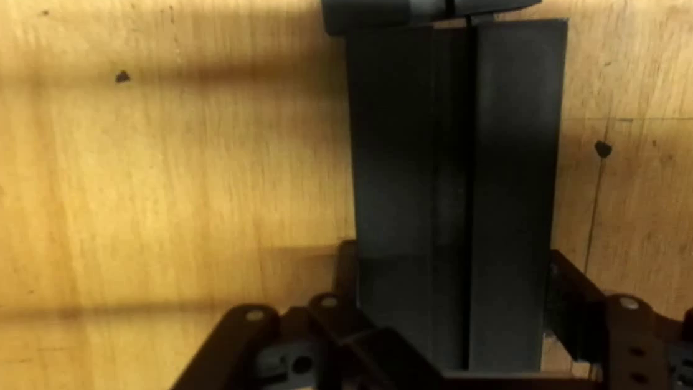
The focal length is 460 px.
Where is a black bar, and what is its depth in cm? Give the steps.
Pixel: (519, 46)
Edge pixels: (472, 194), (553, 196)
Size in the image = sqrt((553 - 472)^2 + (196 - 194)^2) = 81 px
Actual size: about 2.4 cm
Depth = focal length * actual size / size in the image = 460 * 2.4 / 81 = 13.6 cm
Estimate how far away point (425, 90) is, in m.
0.13
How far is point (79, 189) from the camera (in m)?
0.16
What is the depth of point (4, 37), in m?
0.14
